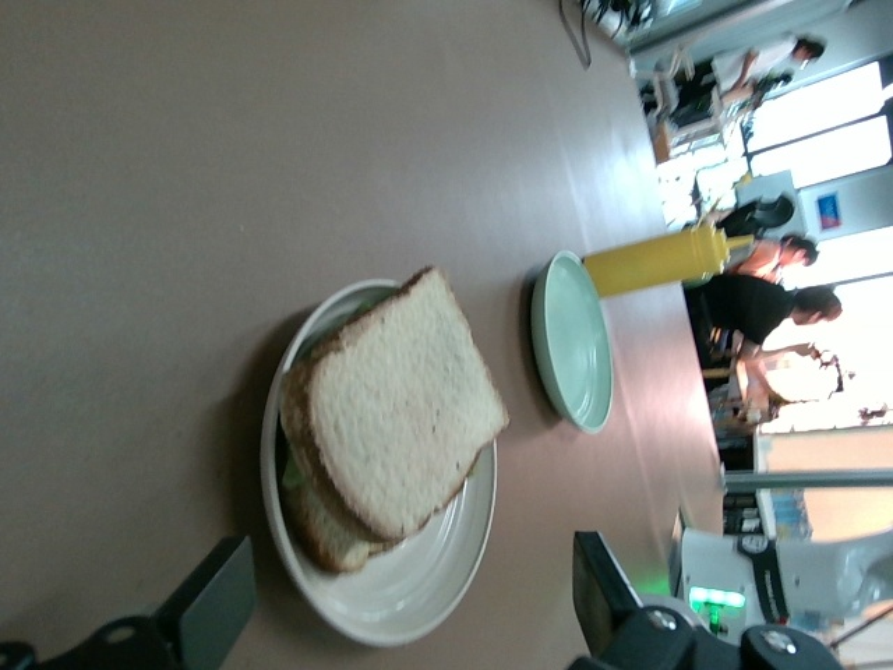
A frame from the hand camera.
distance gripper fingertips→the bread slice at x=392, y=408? 11.1 centimeters.
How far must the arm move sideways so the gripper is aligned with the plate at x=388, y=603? 2.4 centimeters to the left.
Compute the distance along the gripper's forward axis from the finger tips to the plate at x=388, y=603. 12.5 centimeters.
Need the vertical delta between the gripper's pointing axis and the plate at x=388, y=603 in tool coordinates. 9.4 centimeters down.
